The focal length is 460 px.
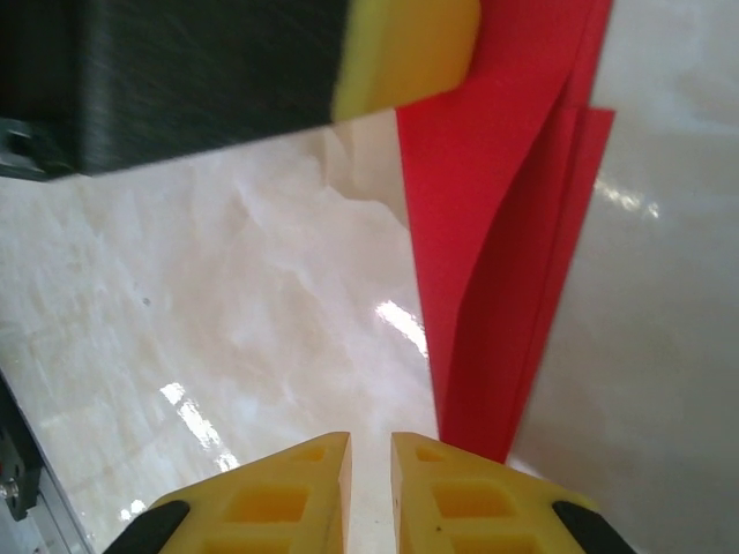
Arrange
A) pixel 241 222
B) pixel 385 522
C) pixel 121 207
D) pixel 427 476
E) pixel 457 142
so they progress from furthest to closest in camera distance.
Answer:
1. pixel 121 207
2. pixel 241 222
3. pixel 385 522
4. pixel 457 142
5. pixel 427 476

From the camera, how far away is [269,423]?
0.144 meters

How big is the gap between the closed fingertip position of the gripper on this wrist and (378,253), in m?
0.046

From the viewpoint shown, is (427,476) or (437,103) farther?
(437,103)

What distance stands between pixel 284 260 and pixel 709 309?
0.099m

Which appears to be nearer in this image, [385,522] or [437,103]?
[437,103]

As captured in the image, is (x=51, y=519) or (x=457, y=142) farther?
(x=51, y=519)

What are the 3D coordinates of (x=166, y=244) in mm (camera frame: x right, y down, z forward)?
(-76, -14, 168)

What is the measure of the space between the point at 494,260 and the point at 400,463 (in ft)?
0.144

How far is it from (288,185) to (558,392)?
8.6cm

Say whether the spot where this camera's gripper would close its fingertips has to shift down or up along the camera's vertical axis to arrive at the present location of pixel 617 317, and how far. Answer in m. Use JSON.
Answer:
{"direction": "up", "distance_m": 0.029}

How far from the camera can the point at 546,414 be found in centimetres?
9.1

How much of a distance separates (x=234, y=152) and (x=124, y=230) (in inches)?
3.10

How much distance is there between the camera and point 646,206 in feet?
0.252

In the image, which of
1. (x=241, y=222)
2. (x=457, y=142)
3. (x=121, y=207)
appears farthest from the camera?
(x=121, y=207)

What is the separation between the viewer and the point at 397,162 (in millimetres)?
105

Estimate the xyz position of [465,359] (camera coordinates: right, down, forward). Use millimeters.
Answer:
(21, 17, 100)

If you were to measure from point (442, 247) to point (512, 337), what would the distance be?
0.079 feet

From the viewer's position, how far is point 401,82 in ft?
0.223

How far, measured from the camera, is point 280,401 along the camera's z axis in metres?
0.140

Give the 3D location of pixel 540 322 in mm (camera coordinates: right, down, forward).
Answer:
(34, 8, 89)

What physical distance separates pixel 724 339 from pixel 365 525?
9.8 cm

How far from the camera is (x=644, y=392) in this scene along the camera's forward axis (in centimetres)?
8.0

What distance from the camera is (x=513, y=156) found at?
3.43 inches

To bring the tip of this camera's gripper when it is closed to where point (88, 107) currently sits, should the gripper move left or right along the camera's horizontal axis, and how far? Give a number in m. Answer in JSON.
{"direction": "left", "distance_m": 0.036}

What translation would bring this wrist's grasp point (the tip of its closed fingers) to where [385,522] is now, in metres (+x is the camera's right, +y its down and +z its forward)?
(0.003, 0.029, 0.027)

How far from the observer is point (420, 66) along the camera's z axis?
0.233 ft
